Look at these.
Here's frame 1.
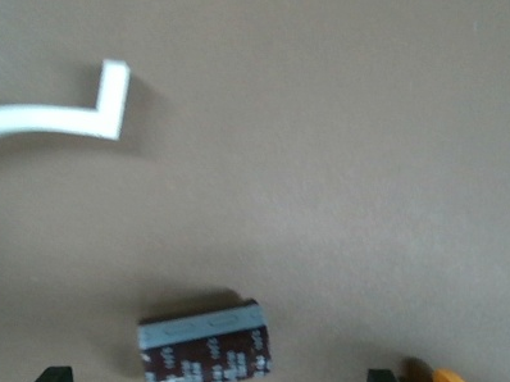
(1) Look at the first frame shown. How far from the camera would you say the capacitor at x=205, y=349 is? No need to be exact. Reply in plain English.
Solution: It's roughly 0.18 metres from the lens.
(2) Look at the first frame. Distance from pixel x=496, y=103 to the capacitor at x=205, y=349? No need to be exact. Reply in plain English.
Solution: approx 0.17 metres
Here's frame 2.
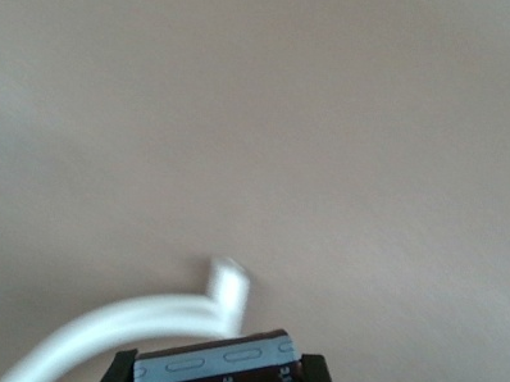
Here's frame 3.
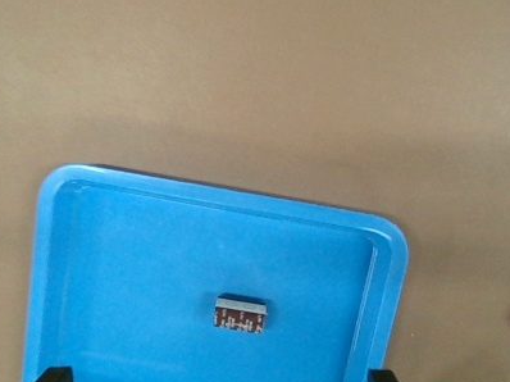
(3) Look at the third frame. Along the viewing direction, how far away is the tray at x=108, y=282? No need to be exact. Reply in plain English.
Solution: About 0.48 metres from the camera.
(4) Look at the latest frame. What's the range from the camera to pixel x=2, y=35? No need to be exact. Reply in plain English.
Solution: Estimated at 0.45 metres.
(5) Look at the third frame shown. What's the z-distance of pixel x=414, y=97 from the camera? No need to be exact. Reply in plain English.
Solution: About 0.45 metres.
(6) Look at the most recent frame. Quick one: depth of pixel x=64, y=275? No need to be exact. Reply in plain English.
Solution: It's 0.48 metres away.
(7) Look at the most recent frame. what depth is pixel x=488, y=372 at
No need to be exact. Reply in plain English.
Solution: Its depth is about 0.48 metres.
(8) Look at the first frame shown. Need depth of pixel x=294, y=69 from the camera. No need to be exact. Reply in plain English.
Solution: Pixel x=294, y=69 sits about 0.21 metres away.
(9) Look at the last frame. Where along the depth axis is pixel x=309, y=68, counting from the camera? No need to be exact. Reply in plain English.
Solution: It's 0.45 metres away.
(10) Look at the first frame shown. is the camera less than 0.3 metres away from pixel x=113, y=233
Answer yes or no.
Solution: Yes.
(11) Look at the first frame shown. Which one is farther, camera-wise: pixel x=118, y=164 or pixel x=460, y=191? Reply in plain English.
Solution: It's pixel x=460, y=191.
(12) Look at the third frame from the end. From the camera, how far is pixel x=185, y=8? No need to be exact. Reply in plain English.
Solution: Close to 0.20 metres.
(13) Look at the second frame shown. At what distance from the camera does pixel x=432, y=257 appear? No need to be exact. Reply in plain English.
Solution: 0.23 metres, roughly.
